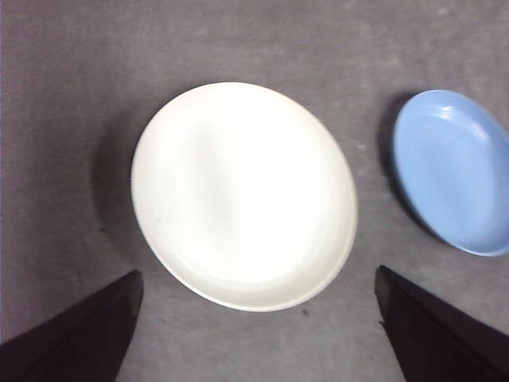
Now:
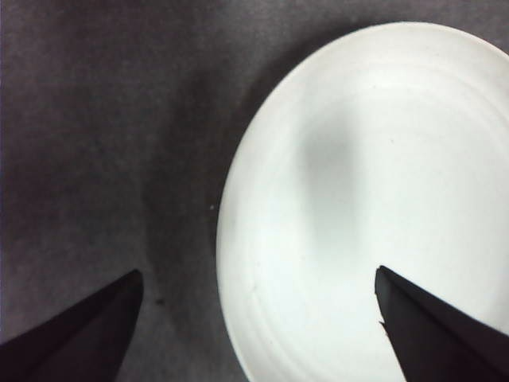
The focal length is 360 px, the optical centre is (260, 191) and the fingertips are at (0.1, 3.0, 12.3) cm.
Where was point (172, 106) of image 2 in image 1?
[106, 127]
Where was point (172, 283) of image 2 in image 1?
[109, 219]
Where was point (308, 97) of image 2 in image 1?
[181, 115]
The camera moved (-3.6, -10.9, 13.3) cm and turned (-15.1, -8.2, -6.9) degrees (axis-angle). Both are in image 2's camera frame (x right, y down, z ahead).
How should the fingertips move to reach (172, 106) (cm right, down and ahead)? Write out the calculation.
In image 1: (106, 127)
Lens distortion: small
With the camera's turn undone = (106, 127) rotated by (15.1, 8.2, 6.9) degrees = (168, 11)
Disparity in y = 11 - 106 = -95 px
Pixels from centre = 11 - 191 = -180 px
Depth = (focal length · move down - pixels from centre · move ahead) / disparity = (360 · (-10.9) - (-180) · 13.3) / (-95) = (-3924 - (-2394)) / (-95) = -1530 / (-95) = 16.1 cm
Right of the camera = (x - centre x) · depth / focal length = (172 - 260) · 16.1 / 360 = -3.9 cm
Down from the camera = (y - centre y) · depth / focal length = (106 - 191) · 16.1 / 360 = -3.8 cm
Offset = (right, down, depth) - fingertips = (-3.9, -3.8, 16.1) - (0.1, 3.0, 12.3) = (-4.0, -6.8, 3.8) cm
Between the fingers? no
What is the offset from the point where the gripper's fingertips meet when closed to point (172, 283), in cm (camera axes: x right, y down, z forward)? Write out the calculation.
In image 1: (109, 219)
Lens distortion: small
With the camera's turn undone = (109, 219) rotated by (15.1, 8.2, 6.9) degrees = (168, 109)
Disparity in y = 109 - 283 = -174 px
Pixels from centre = 109 - 191 = -82 px
Depth = (focal length · move down - pixels from centre · move ahead) / disparity = (360 · (-10.9) - (-82) · 13.3) / (-174) = (-3924 - (-1090.6)) / (-174) = -2833.4 / (-174) = 16.3 cm
Right of the camera = (x - centre x) · depth / focal length = (172 - 260) · 16.3 / 360 = -4.0 cm
Down from the camera = (y - centre y) · depth / focal length = (283 - 191) · 16.3 / 360 = 4.2 cm
Offset = (right, down, depth) - fingertips = (-4.0, 4.2, 16.3) - (0.1, 3.0, 12.3) = (-4.1, 1.2, 4.0) cm
Between the fingers? no
